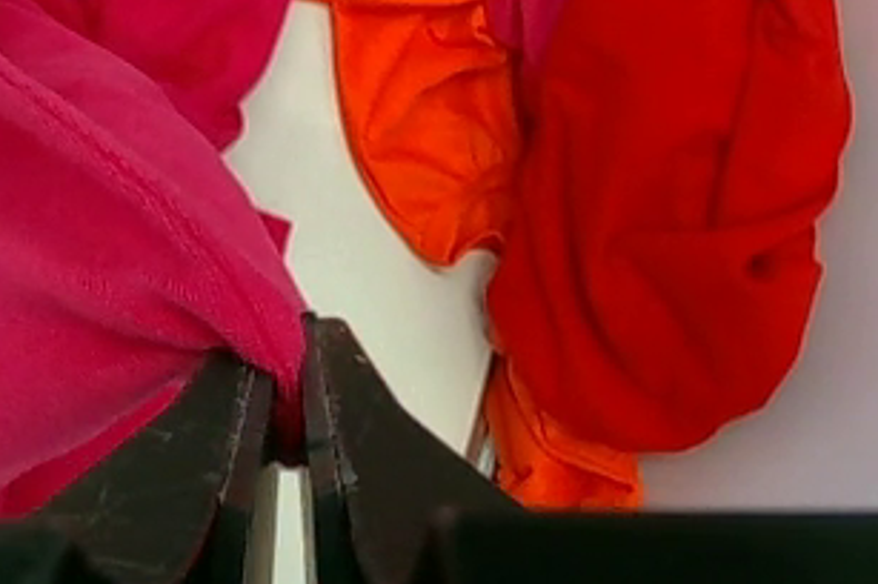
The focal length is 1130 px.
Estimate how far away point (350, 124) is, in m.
0.519
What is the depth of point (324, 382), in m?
0.113
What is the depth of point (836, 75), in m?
0.486
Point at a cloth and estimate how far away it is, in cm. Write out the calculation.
Position in the image: (653, 284)
Opposite edges: (546, 58), (851, 122)
Size in the image = √((851 − 546)² + (122 − 58)²) = 312 px
Actual size ≈ 13.3 cm
Depth = focal length × actual size ÷ size in the image = 1130 × 13.3 ÷ 312 = 48.2 cm
